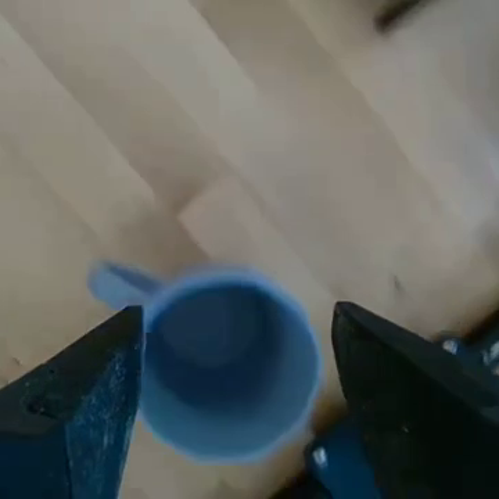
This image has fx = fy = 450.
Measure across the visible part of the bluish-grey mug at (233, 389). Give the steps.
Actual size ≈ 9.0 cm
Edges: (187, 274), (261, 458)
Size in the image = √((261 − 187)² + (458 − 274)²) = 198 px
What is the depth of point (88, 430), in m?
0.063
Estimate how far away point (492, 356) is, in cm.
28.9
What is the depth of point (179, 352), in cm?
28.8
